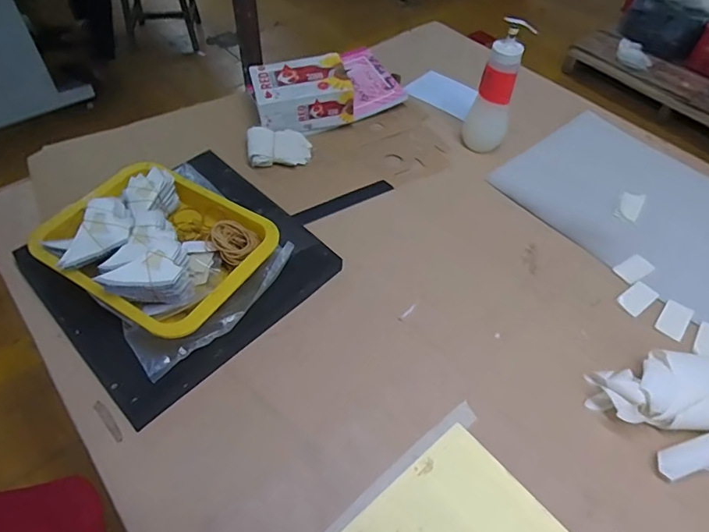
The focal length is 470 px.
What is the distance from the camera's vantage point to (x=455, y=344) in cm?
56.8

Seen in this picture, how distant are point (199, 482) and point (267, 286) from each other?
0.218 m

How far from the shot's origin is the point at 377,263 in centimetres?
62.5

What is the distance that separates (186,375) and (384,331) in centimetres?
23.2

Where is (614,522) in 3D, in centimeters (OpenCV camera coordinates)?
(25.0, 24.6, 45.8)

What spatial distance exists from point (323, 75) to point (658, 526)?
28.18 inches

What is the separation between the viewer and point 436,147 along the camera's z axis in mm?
776

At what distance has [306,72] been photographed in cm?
75.7

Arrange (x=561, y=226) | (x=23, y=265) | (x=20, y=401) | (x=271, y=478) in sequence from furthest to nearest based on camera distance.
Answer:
(x=20, y=401), (x=561, y=226), (x=23, y=265), (x=271, y=478)

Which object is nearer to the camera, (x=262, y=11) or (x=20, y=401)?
(x=20, y=401)

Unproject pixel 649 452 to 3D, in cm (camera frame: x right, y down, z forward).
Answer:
(30.5, 19.2, 49.3)

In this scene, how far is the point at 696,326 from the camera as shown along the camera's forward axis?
0.588 meters

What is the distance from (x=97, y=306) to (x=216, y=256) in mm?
143

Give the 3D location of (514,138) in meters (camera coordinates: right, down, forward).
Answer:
(0.273, -0.218, 0.808)

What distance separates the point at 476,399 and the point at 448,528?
13.4cm

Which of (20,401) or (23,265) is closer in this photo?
(23,265)

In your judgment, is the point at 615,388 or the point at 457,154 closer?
the point at 615,388

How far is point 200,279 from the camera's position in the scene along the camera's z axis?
0.566 metres

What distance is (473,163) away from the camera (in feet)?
2.492

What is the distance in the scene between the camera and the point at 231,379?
52.6 centimetres

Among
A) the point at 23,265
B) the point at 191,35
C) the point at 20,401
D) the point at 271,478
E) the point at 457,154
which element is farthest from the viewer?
the point at 191,35

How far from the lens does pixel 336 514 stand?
448 mm

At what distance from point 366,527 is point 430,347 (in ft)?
0.682
